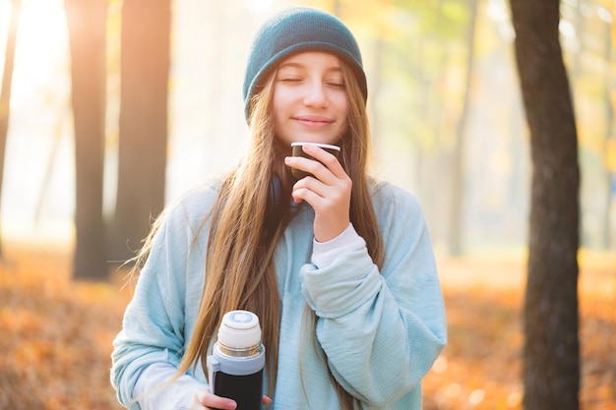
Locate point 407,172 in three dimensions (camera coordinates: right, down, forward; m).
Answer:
(7.40, -2.41, 44.19)

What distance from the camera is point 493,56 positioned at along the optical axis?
35719 mm

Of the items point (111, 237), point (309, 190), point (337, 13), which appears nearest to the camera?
point (309, 190)

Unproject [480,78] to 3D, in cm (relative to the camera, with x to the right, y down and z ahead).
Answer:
(822, -604, 2838)

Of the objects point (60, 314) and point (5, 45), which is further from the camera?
point (5, 45)

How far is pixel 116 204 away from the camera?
7824mm

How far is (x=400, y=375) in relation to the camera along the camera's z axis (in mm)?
1799

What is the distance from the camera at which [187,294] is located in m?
2.02

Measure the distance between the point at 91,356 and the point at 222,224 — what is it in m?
4.28

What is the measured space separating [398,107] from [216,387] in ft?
76.4

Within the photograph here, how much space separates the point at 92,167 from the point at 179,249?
23.1 feet

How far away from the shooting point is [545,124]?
11.7ft

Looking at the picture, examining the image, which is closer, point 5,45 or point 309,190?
point 309,190

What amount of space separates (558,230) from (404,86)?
20.4 m

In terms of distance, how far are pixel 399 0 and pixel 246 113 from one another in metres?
12.3

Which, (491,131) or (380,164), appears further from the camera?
(491,131)

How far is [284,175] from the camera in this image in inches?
82.5

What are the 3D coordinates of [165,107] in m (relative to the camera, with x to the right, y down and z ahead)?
(-1.74, -1.19, 7.30)

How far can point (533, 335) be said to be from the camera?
371 centimetres

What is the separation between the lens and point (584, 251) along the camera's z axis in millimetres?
25156

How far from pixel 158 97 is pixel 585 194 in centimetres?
3810

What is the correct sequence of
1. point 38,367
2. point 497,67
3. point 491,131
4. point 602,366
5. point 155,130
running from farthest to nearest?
point 491,131 > point 497,67 > point 155,130 > point 602,366 > point 38,367

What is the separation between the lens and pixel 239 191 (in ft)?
6.68
